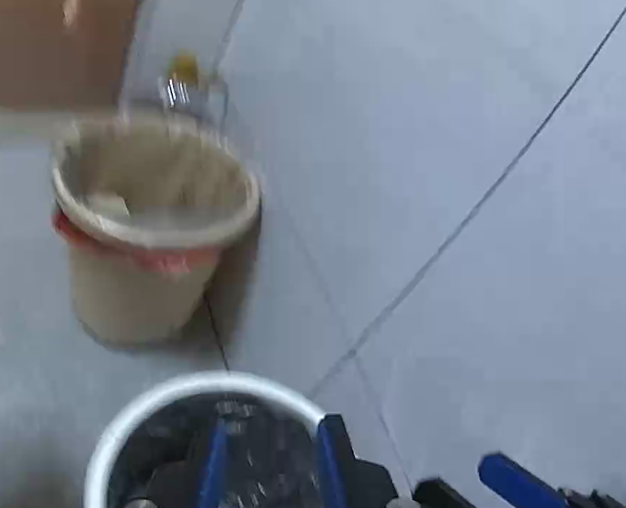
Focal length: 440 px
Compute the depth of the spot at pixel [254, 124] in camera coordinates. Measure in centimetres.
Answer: 60.9
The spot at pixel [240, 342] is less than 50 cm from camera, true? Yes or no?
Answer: No
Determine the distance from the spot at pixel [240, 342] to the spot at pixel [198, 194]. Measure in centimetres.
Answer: 23.6
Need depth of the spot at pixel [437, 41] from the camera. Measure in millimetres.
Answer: 332
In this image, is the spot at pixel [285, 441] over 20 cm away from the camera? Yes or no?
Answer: Yes
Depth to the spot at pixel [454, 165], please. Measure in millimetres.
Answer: 323
